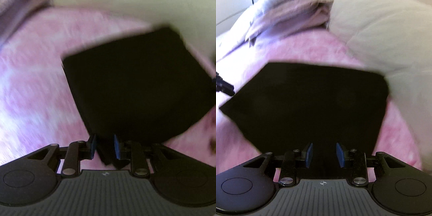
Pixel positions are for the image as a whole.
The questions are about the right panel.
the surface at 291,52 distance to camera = 18.3 in
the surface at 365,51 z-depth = 12.7 in
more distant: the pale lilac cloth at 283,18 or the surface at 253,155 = the pale lilac cloth at 283,18
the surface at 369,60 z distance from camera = 12.5 in
